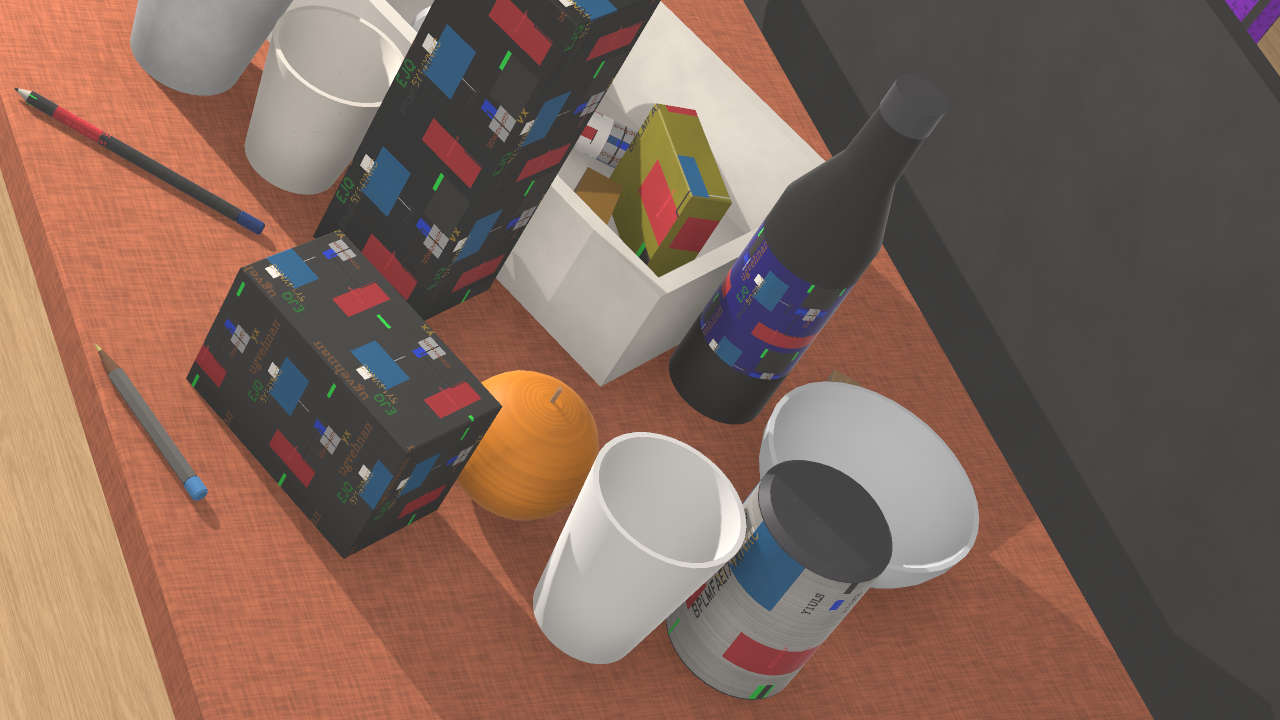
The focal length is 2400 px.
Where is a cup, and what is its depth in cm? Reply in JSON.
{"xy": [309, 120], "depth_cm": 126.6}
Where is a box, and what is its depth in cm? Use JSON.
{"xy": [341, 391], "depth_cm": 111.5}
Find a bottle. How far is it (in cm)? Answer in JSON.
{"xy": [801, 263], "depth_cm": 126.3}
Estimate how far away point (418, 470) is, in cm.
113.1
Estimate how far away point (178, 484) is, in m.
1.138
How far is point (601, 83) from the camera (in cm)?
121.8
